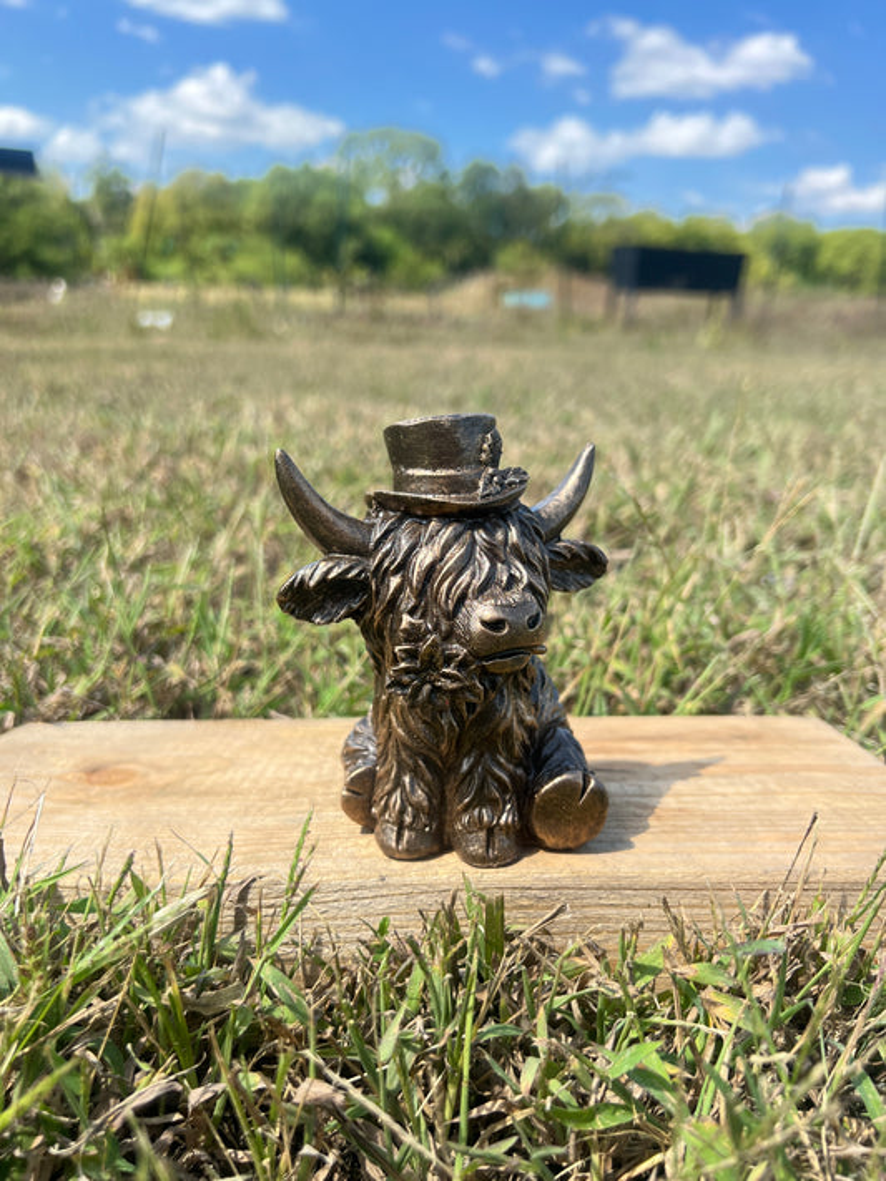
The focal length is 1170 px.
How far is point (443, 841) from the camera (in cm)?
35.7
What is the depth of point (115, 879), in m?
0.33
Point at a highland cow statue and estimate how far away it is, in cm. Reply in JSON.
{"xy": [452, 646], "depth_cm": 33.6}
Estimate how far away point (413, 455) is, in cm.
34.1
